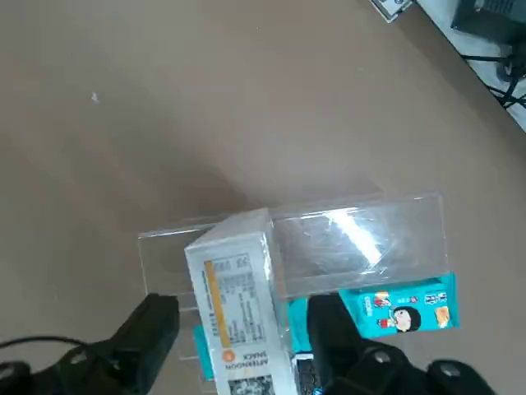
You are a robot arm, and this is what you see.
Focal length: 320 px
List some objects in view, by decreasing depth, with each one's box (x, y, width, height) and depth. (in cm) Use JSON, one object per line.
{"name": "teal snack packet", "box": [193, 325, 21, 56], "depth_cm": 33.5}
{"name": "teal snack packet", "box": [288, 298, 23, 57], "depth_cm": 33.4}
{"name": "teal snack packet", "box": [339, 273, 120, 65], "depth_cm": 32.2}
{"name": "clear plastic box", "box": [138, 194, 312, 166], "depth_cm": 30.3}

